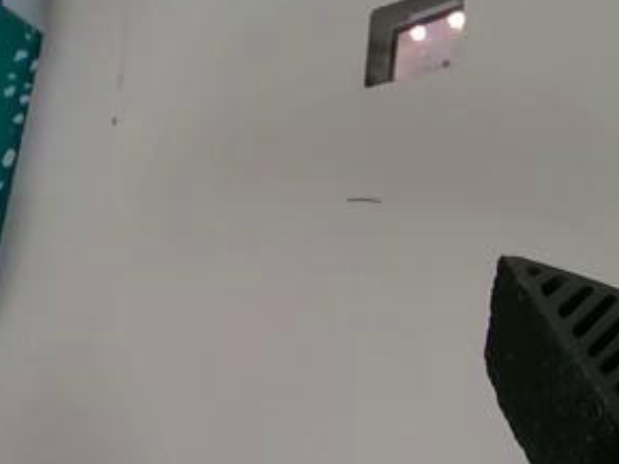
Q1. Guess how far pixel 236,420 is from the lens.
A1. 0.481 metres

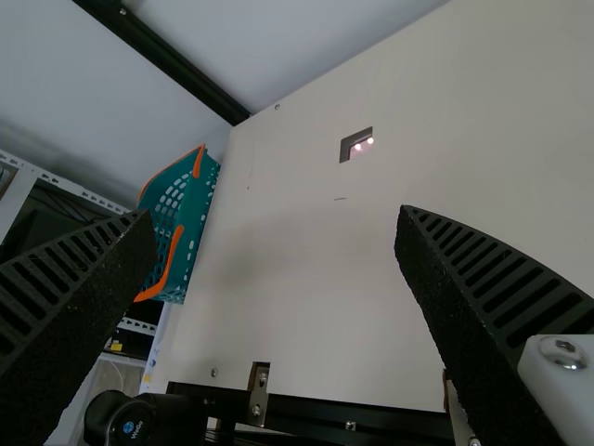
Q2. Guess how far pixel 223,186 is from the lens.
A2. 0.842 metres

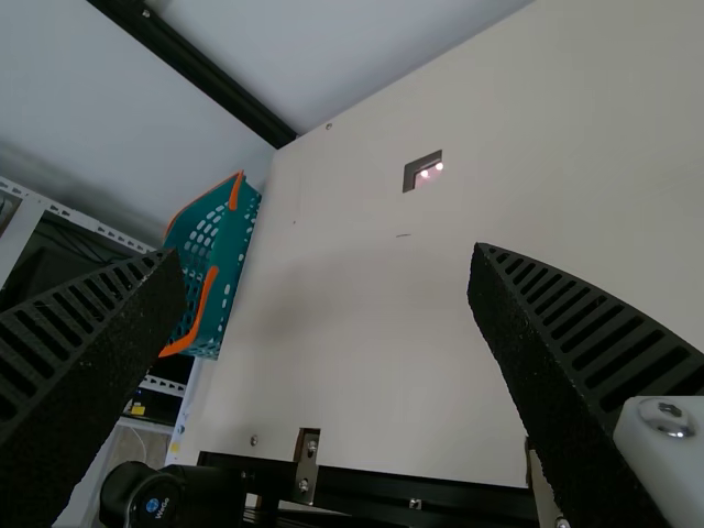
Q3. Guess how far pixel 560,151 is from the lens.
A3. 0.458 metres

